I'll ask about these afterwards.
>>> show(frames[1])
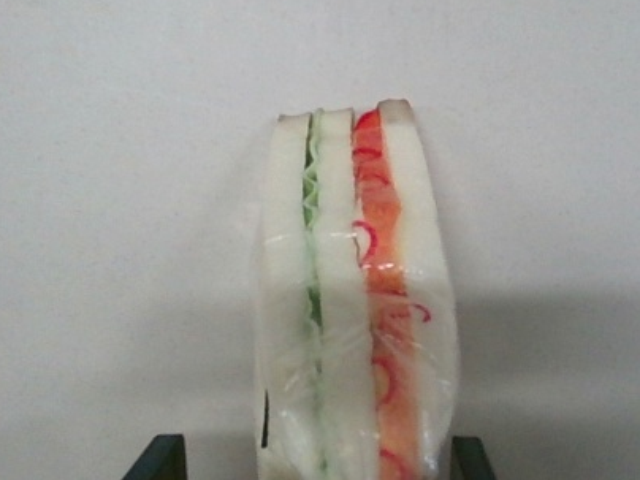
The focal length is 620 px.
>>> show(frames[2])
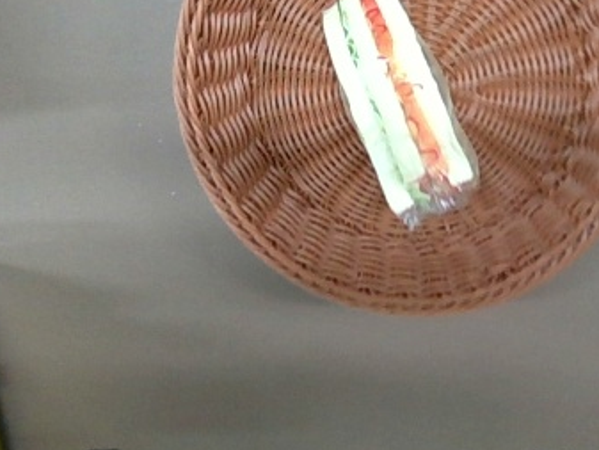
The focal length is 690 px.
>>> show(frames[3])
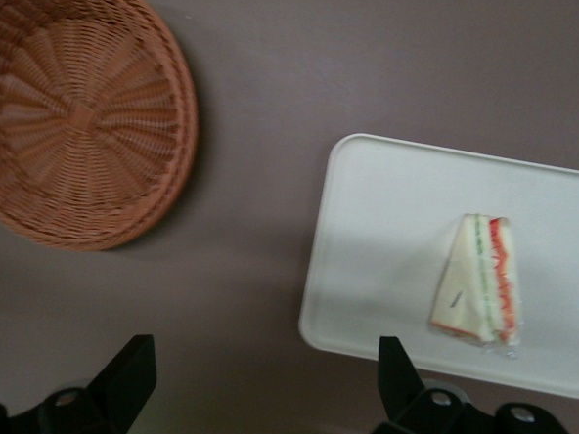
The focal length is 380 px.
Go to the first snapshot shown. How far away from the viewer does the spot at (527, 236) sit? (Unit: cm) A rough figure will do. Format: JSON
{"answer_cm": 22}
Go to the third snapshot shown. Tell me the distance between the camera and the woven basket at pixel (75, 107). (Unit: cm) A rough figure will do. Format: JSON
{"answer_cm": 44}
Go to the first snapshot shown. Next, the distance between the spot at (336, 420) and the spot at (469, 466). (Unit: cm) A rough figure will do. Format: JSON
{"answer_cm": 3}
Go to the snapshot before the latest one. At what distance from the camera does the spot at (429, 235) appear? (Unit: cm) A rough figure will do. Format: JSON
{"answer_cm": 48}
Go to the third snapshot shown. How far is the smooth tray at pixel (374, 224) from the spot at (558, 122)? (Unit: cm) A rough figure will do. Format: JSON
{"answer_cm": 22}
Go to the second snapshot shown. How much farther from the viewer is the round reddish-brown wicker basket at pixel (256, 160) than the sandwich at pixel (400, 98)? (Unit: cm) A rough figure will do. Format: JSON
{"answer_cm": 10}
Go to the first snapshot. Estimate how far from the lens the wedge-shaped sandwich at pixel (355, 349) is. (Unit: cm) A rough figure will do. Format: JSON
{"answer_cm": 14}
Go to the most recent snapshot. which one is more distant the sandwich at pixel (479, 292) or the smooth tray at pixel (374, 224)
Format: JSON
{"answer": "smooth tray"}
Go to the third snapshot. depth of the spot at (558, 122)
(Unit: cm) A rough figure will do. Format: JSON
{"answer_cm": 40}
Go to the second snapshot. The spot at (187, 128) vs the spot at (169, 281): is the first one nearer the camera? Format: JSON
{"answer": true}
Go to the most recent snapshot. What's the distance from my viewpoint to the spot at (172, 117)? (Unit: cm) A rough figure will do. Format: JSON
{"answer_cm": 43}
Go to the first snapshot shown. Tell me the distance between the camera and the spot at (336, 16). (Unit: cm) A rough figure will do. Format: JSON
{"answer_cm": 21}
